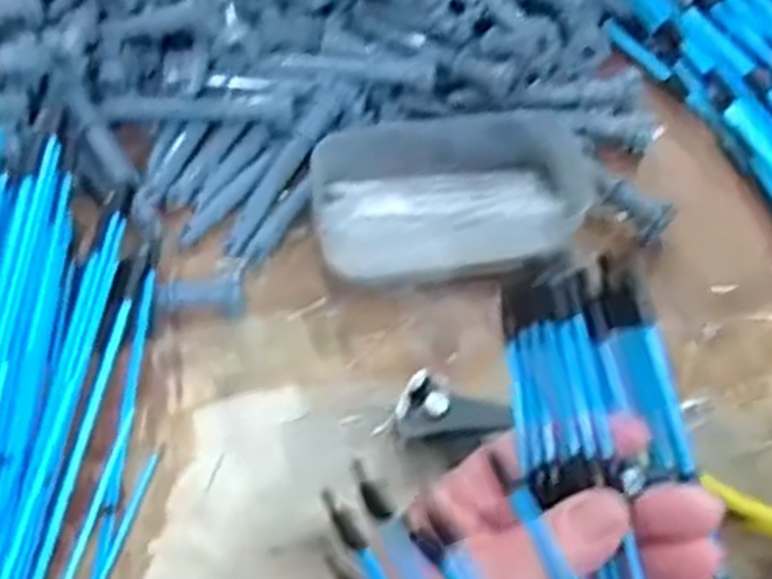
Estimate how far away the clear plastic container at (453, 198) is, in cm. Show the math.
Endpoints: (311, 213), (594, 184)
True size: about 13.0 cm
Size in the image = sqrt((594 - 311)^2 + (213 - 184)^2) = 284 px
Focal length: about 960 px
Distance = focal length * true size / size in the image = 960 * 13.0 / 284 = 43.9 cm
